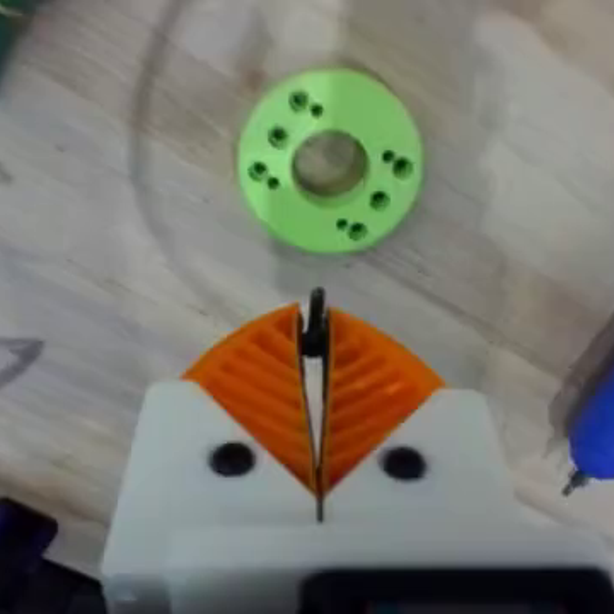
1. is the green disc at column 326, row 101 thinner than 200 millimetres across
yes
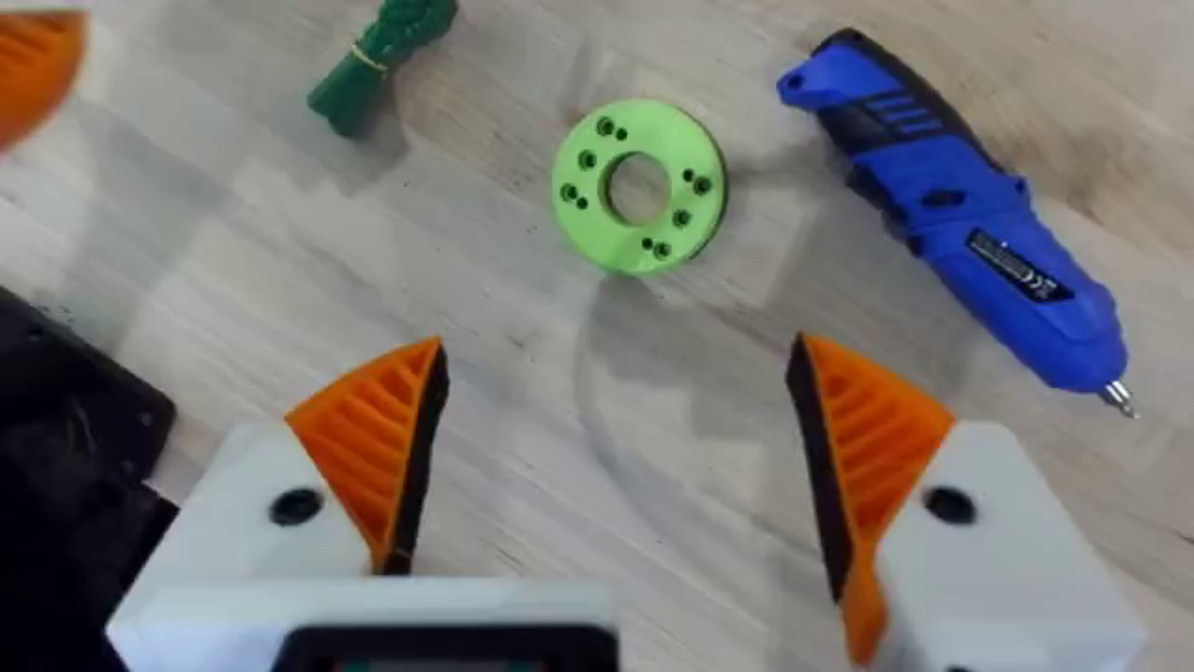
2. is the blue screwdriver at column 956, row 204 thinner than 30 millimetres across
no
